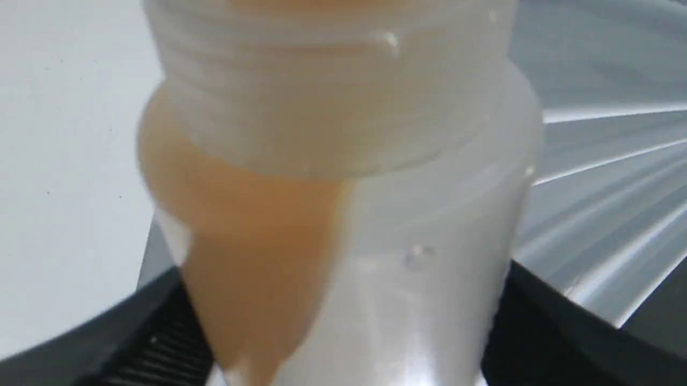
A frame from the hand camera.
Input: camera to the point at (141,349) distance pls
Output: about 76 mm
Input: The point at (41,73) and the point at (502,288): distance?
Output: about 264 mm
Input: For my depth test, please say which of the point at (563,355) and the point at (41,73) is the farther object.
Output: the point at (41,73)
